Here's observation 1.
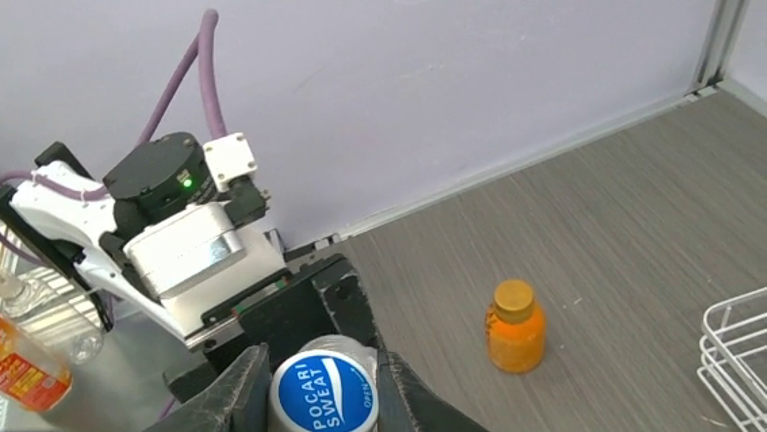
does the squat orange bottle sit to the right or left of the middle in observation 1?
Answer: right
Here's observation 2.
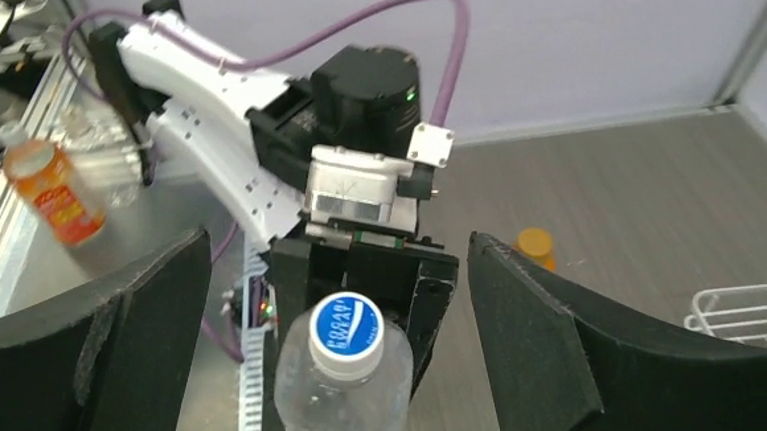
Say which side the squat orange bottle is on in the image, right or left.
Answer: left
